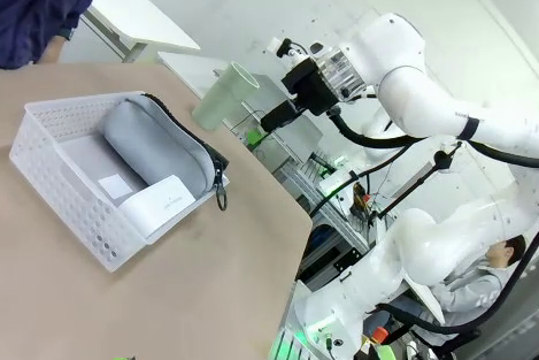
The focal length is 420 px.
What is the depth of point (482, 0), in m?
2.196
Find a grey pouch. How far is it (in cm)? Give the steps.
Location: (160, 148)
Opposite edges: (147, 182), (191, 132)
Size in pixels = sqrt((191 - 147)^2 + (182 - 132)^2) = 67 px
True size: about 9.9 cm
Depth = focal length * true size / size in pixels = 420 * 9.9 / 67 = 62.1 cm
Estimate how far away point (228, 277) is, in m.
0.636
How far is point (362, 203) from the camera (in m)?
2.067
